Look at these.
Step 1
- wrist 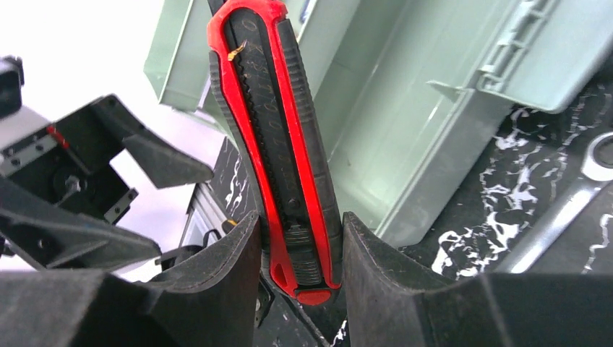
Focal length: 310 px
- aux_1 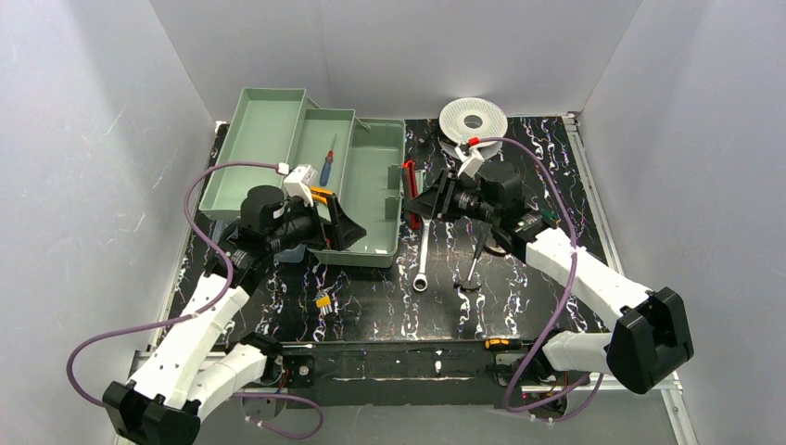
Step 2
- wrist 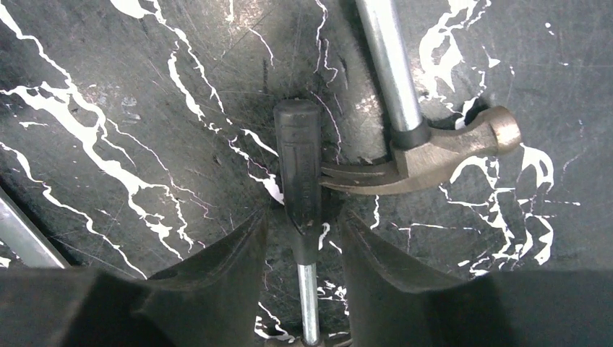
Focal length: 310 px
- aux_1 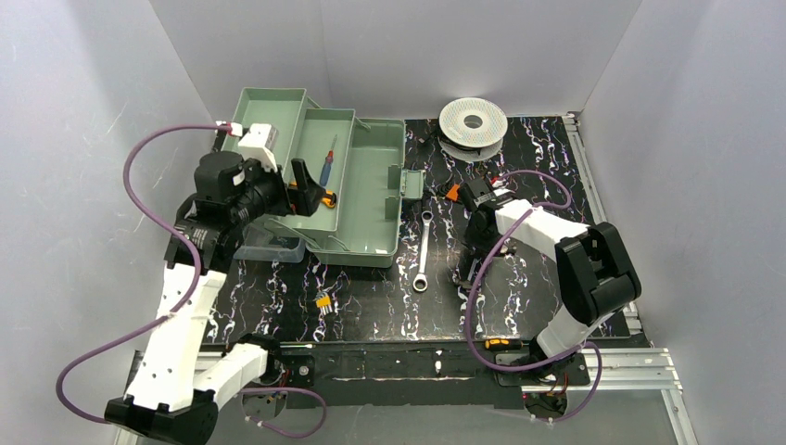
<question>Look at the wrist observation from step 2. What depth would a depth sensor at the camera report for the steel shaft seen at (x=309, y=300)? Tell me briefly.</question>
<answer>Close to 6.9 inches.</answer>
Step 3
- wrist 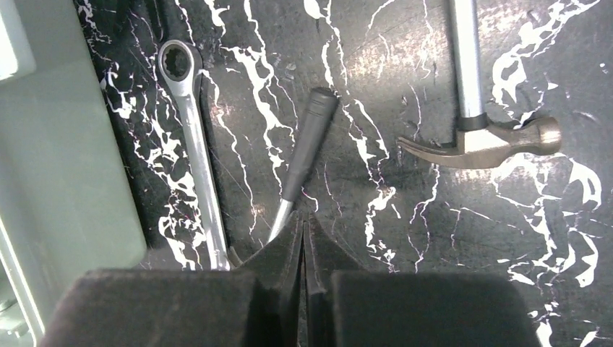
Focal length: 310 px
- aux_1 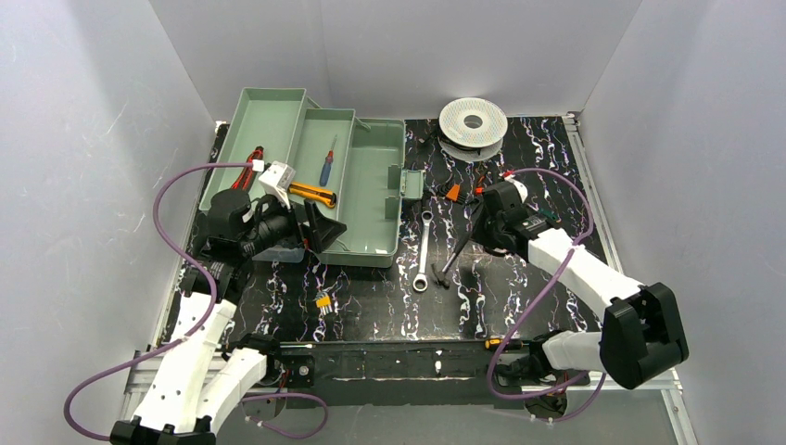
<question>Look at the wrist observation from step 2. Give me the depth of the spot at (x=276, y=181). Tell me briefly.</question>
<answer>5.9 inches from the camera.</answer>
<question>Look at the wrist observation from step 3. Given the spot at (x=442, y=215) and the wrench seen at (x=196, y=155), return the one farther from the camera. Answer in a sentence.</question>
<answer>The wrench seen at (x=196, y=155) is further.</answer>
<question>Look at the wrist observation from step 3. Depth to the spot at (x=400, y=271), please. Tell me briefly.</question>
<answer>Somewhere near 9.0 inches.</answer>
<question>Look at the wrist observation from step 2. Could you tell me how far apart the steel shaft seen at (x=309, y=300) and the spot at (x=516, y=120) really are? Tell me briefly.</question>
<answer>Somewhere around 5.4 inches.</answer>
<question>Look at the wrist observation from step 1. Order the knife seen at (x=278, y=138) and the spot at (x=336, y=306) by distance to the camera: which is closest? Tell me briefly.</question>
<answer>Should be the knife seen at (x=278, y=138).</answer>
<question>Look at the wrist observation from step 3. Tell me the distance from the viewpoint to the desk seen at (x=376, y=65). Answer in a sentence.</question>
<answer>It's about 7.7 inches away.</answer>
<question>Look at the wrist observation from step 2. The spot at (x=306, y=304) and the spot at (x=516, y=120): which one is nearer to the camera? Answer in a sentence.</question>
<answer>The spot at (x=516, y=120) is closer.</answer>
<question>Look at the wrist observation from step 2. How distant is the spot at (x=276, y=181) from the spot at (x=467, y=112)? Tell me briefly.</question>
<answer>Straight line: 3.6 inches.</answer>
